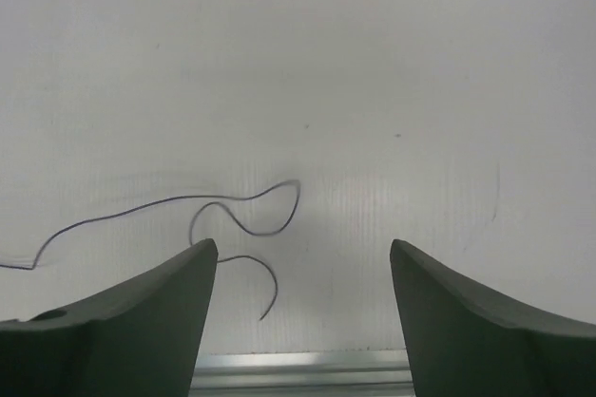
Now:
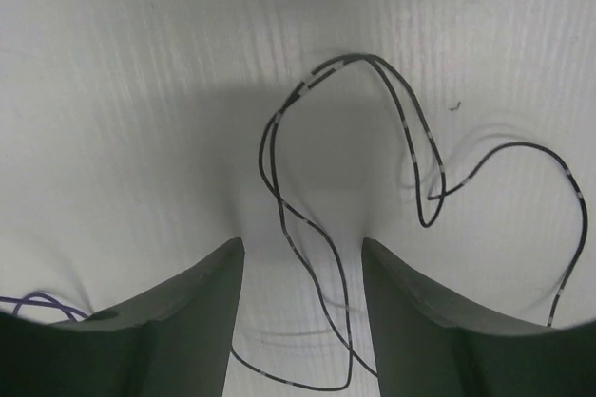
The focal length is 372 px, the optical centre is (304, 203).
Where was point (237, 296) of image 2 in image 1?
on the gripper
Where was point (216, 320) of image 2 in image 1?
on the gripper
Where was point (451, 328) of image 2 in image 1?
on the gripper
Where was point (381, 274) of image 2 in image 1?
on the gripper
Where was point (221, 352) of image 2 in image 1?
on the gripper
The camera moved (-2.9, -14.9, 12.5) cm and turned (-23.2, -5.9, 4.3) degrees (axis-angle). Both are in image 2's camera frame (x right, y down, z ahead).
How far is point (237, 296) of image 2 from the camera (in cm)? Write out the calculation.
In image 1: it moves with the camera, so can't triangulate
Estimated depth ≈ 13.8 cm
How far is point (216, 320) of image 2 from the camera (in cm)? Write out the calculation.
In image 1: it moves with the camera, so can't triangulate
Estimated depth ≈ 10.6 cm
